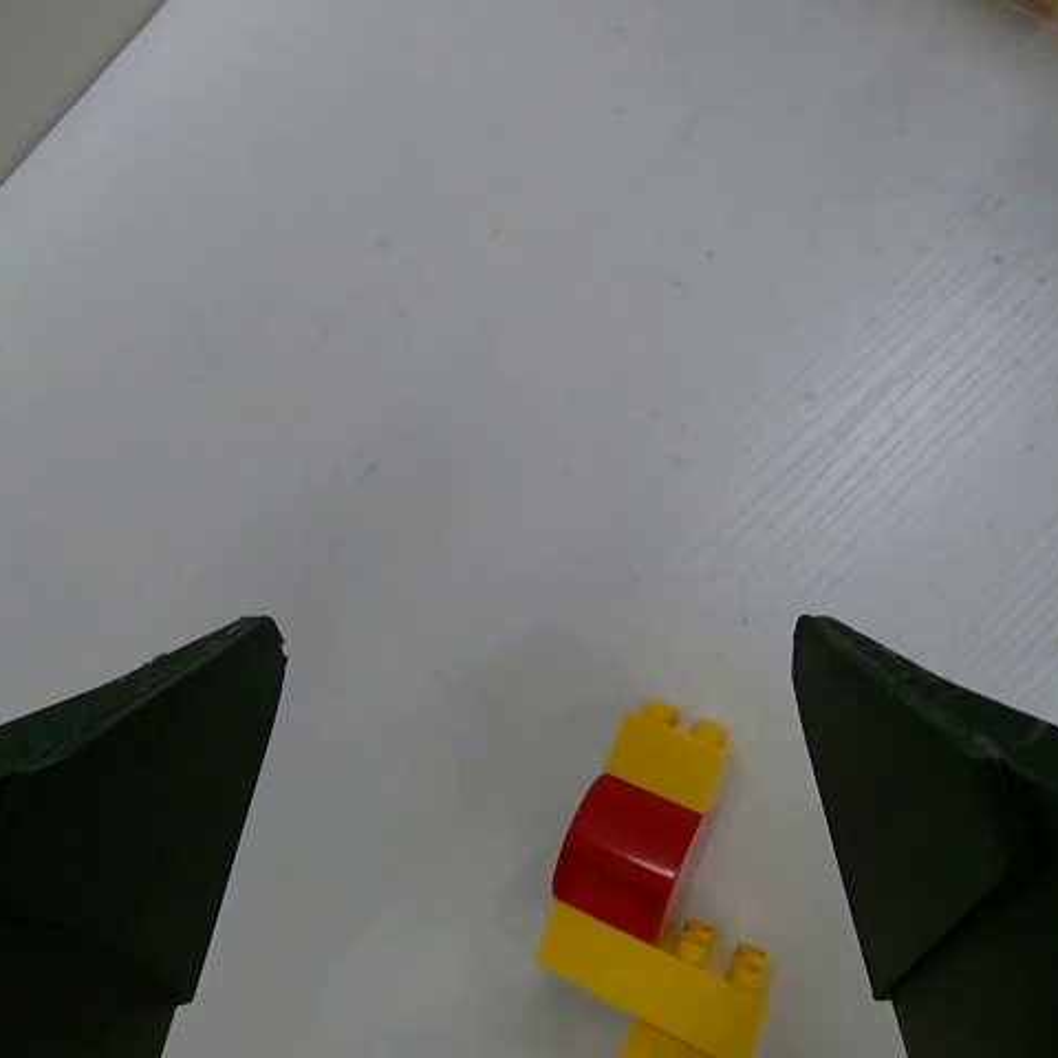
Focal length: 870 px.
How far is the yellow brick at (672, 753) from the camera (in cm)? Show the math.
Physical size ≈ 3.2 cm
Edge pixels: (617, 732), (722, 773)
Size in the image = sqrt((722 - 617)^2 + (773 - 732)^2) = 113 px
Depth = focal length * physical size / size in the image = 870 * 3.2 / 113 = 24.6 cm
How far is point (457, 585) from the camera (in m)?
0.32
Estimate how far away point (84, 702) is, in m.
0.10
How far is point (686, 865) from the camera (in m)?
0.24
